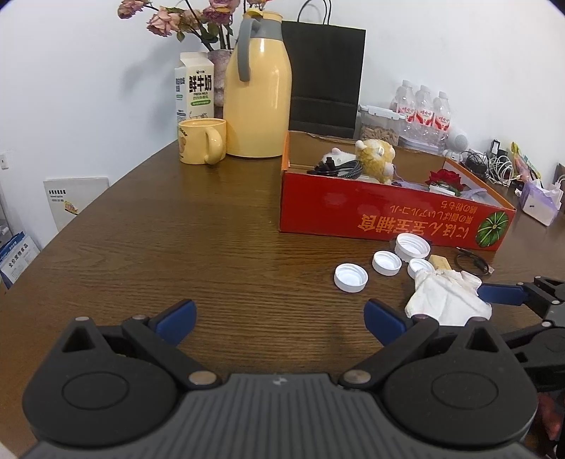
Pixel (305, 351) and the yellow thermos near (259, 88) sit about 45 centimeters from each other.
As far as I can tell, pixel (143, 251) is 25 centimeters from the camera.
The picture puts the yellow thermos near (259, 88) at a depth of 44 centimeters.
The range from the camera to pixel (308, 395) is 5 centimeters.
The picture puts pixel (222, 339) at a depth of 17 centimeters.
The vector from pixel (143, 251) to pixel (142, 328) has a length of 19 centimeters.
Pixel (268, 234) lies at roughly 29 centimeters from the camera.
